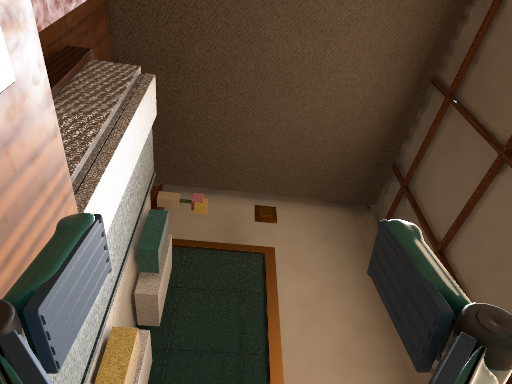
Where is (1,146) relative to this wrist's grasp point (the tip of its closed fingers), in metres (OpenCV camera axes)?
(-0.247, -0.064, 0.229)

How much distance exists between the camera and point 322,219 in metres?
4.384

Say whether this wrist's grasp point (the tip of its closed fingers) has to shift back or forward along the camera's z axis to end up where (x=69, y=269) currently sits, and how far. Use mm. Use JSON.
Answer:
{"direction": "back", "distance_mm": 32}

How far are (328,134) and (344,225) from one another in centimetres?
116.4

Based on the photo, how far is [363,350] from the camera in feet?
10.331

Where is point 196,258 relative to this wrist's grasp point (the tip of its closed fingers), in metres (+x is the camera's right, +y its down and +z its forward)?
(-0.549, 0.600, 3.288)

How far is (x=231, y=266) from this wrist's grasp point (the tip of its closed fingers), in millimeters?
3349

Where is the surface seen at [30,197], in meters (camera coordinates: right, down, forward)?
(-0.264, 0.006, 0.430)

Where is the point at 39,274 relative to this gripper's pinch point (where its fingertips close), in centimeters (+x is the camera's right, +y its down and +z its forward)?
(-5.2, 0.3, -3.8)

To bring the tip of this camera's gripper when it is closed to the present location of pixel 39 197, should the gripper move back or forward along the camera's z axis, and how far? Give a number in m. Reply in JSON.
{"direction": "forward", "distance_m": 0.317}

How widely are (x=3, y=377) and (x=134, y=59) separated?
3620mm

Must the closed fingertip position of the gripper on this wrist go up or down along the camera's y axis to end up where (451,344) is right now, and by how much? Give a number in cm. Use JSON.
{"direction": "down", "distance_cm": 1.8}

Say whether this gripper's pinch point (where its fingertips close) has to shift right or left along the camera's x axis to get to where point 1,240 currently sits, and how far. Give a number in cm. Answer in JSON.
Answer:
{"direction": "left", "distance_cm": 25.8}

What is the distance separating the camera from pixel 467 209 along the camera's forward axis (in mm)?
2802

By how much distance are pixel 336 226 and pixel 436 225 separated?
1252mm

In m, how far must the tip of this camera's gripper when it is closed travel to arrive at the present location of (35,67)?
0.401

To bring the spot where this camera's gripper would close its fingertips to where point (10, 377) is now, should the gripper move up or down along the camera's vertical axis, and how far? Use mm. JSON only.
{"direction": "down", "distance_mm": 18}

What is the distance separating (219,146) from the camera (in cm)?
390.5

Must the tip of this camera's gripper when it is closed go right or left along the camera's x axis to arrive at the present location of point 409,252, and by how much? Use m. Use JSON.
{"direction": "right", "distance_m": 0.053}

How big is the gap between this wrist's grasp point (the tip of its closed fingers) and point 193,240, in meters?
3.495
